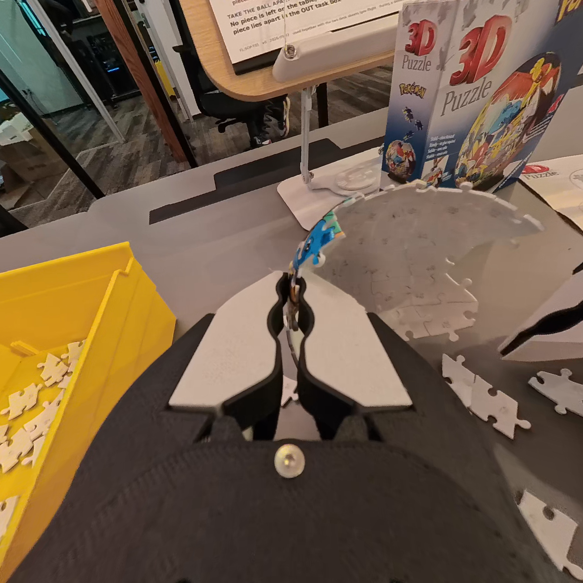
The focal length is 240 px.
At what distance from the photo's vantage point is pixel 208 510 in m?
0.043

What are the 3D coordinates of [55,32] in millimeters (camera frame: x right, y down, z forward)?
(-2353, -2590, 2441)

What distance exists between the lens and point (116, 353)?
6.77 inches

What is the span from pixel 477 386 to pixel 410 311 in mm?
74

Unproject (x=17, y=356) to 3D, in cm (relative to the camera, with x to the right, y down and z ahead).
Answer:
(-31.3, 7.4, 27.9)

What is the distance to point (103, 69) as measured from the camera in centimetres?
414.5

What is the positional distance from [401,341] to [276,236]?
0.286m

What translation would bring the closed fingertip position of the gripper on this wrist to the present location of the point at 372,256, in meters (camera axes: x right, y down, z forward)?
(0.062, -0.017, 0.046)

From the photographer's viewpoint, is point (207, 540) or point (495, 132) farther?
point (495, 132)

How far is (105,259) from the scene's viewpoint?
215 mm

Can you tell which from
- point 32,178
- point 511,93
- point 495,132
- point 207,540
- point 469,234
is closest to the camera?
point 207,540

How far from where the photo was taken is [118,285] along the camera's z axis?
18.6cm

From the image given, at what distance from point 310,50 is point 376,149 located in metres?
0.273

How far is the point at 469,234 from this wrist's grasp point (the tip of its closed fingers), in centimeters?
11.1

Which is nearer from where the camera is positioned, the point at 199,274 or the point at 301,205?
the point at 199,274

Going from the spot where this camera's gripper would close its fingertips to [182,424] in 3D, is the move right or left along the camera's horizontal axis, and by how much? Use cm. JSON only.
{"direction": "left", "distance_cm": 2.7}

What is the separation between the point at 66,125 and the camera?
13.828ft

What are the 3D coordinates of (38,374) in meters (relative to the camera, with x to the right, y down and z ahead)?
(-0.274, 0.090, 0.265)

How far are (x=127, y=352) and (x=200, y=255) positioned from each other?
192mm

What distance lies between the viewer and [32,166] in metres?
2.738

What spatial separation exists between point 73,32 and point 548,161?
247.84 inches

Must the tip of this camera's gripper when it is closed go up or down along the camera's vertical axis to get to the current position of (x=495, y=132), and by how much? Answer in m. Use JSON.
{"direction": "up", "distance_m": 0.149}

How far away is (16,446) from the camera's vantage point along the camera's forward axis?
216 mm

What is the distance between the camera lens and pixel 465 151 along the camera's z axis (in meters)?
0.245

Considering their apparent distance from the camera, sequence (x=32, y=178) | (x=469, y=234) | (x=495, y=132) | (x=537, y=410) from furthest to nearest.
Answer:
1. (x=32, y=178)
2. (x=495, y=132)
3. (x=537, y=410)
4. (x=469, y=234)

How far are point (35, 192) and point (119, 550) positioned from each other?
12.737 ft

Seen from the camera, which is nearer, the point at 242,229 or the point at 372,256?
the point at 372,256
